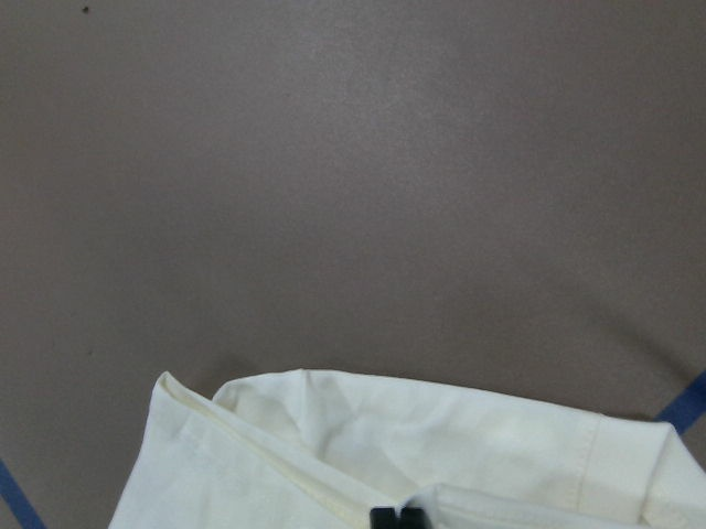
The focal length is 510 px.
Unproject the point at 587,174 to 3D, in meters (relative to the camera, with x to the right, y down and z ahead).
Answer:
(0.091, -0.034, 0.199)

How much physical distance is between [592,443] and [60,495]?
23.2cm

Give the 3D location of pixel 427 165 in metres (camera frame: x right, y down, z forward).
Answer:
(0.031, -0.041, 0.214)

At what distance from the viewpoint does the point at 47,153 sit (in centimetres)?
26.2

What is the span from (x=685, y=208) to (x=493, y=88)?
8.7 cm

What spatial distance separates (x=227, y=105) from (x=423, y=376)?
15.3 cm

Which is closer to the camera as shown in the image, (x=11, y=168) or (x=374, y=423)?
(x=374, y=423)

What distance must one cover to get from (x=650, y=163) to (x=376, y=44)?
12.3 centimetres

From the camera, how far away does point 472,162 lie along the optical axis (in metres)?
0.210

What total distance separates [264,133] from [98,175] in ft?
0.291

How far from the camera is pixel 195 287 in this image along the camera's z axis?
0.233 m

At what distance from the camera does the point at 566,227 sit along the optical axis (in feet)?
0.650

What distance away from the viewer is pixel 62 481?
237 millimetres

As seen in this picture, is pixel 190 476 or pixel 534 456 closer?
pixel 534 456

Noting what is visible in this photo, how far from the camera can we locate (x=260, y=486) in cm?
20.2

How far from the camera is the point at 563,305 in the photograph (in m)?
0.195

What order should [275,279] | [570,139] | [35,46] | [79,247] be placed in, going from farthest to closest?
[35,46]
[79,247]
[275,279]
[570,139]

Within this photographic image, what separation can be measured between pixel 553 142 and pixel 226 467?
18.6 centimetres

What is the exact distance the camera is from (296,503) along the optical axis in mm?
196

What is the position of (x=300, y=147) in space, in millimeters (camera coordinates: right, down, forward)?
(-24, -52, 229)

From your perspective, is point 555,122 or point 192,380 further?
point 192,380

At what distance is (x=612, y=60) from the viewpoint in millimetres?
202

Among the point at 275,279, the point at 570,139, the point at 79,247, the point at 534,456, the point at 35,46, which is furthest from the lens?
the point at 35,46
